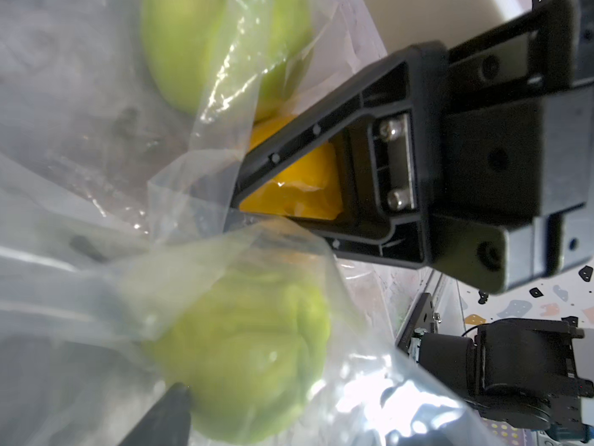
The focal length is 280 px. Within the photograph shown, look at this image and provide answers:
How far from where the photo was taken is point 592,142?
0.07m

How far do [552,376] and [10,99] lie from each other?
0.39m

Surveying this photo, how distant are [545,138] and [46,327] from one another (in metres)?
0.16

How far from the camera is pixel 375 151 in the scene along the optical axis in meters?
0.10

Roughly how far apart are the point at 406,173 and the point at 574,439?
37.6 centimetres

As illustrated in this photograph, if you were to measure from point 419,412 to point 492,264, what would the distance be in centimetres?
30.1

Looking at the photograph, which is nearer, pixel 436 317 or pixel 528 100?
pixel 528 100

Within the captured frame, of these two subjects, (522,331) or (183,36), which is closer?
(183,36)

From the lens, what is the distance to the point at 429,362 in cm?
32.1

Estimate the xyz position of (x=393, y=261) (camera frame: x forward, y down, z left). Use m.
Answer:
(0.099, 0.013, -0.033)

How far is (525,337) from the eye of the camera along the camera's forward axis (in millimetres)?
277

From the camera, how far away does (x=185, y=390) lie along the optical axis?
0.283 feet

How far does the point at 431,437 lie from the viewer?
67 millimetres

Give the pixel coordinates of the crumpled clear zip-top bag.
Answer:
(39, 278)

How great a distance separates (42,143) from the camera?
3.97 inches

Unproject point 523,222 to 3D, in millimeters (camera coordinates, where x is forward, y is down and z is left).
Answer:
(74, 0, -57)

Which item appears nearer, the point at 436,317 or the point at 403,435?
the point at 403,435

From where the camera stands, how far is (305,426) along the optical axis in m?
0.20
